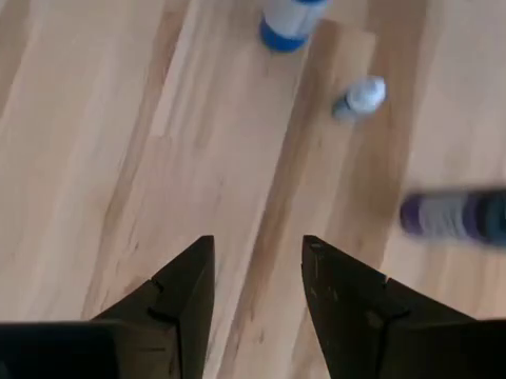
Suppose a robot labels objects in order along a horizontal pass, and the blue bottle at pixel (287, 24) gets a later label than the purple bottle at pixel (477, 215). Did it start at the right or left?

Right

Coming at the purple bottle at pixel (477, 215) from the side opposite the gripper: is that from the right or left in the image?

Right

